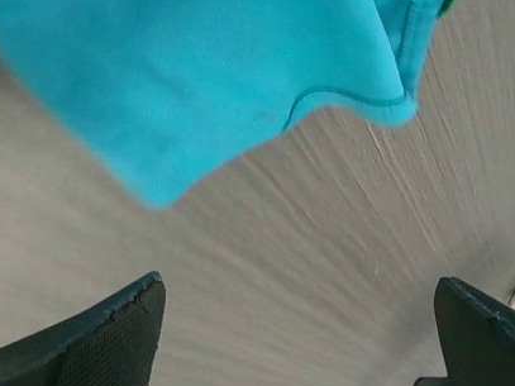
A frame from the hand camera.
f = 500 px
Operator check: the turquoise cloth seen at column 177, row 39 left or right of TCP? From what I can see, left.
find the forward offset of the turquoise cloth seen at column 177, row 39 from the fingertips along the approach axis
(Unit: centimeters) About 7.3cm.
